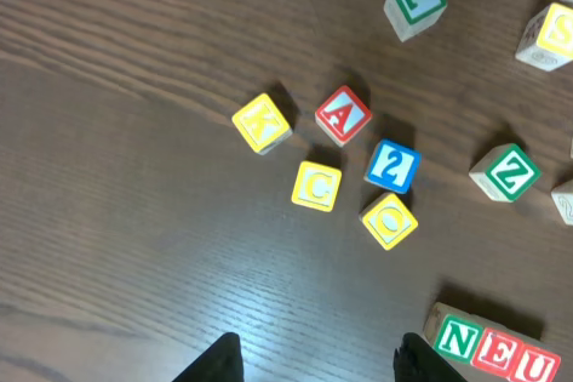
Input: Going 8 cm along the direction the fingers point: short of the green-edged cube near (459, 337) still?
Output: Yes.
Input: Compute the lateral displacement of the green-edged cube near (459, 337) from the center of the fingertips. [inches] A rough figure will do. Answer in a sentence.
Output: To line the gripper up with the green-edged cube near (459, 337), it needs to move 4 in right.
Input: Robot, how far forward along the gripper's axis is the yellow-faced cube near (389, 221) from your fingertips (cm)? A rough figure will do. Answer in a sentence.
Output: Along the tool axis, the yellow-faced cube near (389, 221) sits beyond the tool tip by 18 cm.
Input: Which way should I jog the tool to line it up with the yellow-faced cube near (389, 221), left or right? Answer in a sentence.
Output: The yellow-faced cube near (389, 221) lies to the gripper's right.
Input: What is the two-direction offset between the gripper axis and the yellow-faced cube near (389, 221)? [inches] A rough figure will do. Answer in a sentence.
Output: Aligning the claw with the yellow-faced cube near (389, 221) in the tool frame takes 2 in right and 2 in down.
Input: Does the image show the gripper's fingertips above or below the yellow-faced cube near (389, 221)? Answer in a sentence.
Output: In the image, the gripper's fingertips are below the yellow-faced cube near (389, 221).
